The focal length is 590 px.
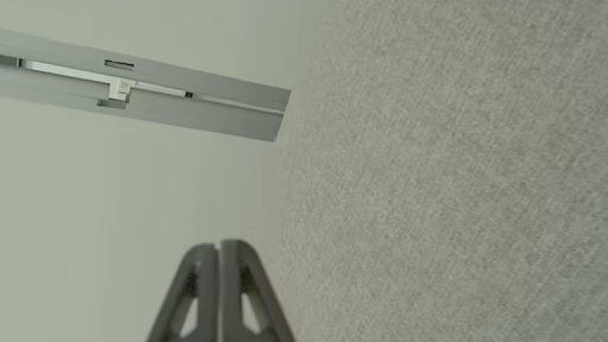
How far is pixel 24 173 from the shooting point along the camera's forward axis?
28.77 inches

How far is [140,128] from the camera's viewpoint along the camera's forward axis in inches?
29.38

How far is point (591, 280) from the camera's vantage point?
17.3 cm

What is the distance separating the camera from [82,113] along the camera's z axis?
2.349 feet

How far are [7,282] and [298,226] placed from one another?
62.7cm

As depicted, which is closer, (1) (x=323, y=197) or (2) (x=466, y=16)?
(2) (x=466, y=16)

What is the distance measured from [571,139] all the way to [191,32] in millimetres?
583

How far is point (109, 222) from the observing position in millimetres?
796

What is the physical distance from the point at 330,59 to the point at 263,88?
0.401m

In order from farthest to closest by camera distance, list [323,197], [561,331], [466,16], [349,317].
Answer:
[323,197] > [349,317] > [466,16] > [561,331]

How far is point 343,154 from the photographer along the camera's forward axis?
1.044 ft

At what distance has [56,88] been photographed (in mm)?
693

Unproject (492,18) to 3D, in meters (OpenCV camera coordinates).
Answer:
(0.066, -0.055, 0.231)

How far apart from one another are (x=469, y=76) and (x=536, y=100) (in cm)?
3.6

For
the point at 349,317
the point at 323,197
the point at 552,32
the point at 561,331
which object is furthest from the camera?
the point at 323,197

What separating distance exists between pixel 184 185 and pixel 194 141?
0.068 metres

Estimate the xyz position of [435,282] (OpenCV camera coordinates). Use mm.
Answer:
(48, 42, 229)

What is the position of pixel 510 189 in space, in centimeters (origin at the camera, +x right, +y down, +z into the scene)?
(6.6, 0.7, 20.5)

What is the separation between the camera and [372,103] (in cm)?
30.1

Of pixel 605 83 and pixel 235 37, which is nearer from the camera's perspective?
pixel 605 83

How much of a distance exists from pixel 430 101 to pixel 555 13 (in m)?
0.061

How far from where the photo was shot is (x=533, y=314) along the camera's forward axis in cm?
18.7

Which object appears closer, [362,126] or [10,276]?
[362,126]
